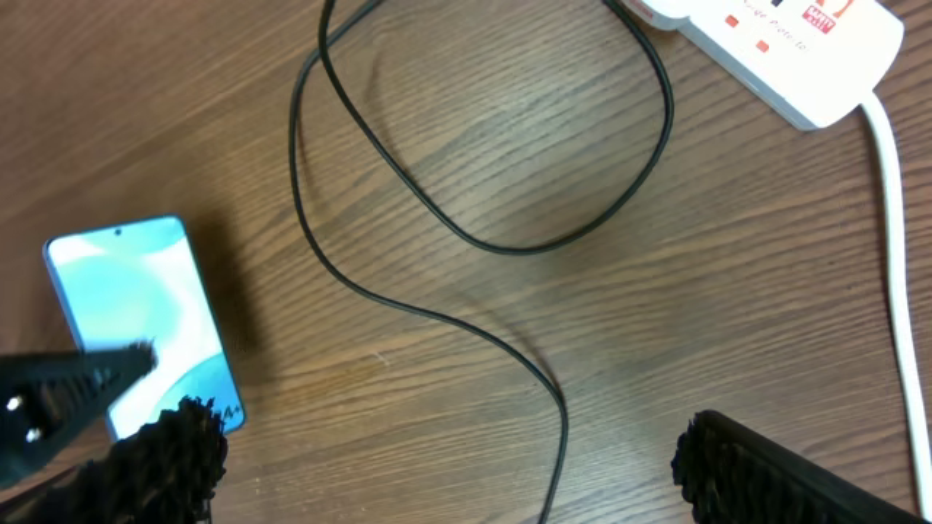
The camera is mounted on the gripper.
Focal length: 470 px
[request] How much left-right adjustment before the fingers are lined up with the white adapter at pixel (810, 50)? I need it in m.
[reply] right by 0.189
[request] gripper pushed 0.1 m where it points... still short of the white adapter at pixel (810, 50)? Yes or no?
[reply] Yes
[request] Q: Based on the wrist camera image, which vertical direction must the end effector shift to point directly at the white adapter at pixel (810, 50)?
[reply] up
[request] distance from fingertips to the phone? I need it in m. Digits only.
[reply] 0.306
